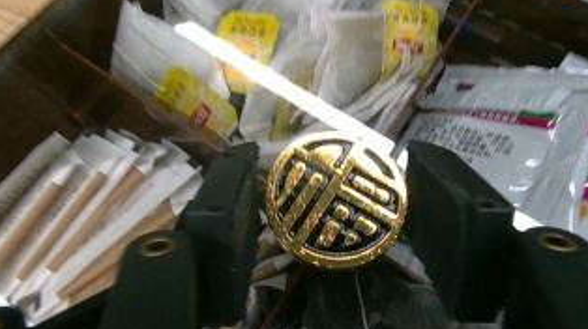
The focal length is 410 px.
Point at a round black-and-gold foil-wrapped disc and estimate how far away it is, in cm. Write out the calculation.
Position in the image: (336, 191)
Opposite edges: (266, 200), (405, 200)
Apparent size = 405 - 266 = 139 px
Real size ≈ 3.0 cm
Depth = focal length × real size / apparent size = 410 × 3.0 / 139 = 8.8 cm
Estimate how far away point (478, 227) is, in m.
0.07
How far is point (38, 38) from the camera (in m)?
0.14
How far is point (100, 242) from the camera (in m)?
0.14
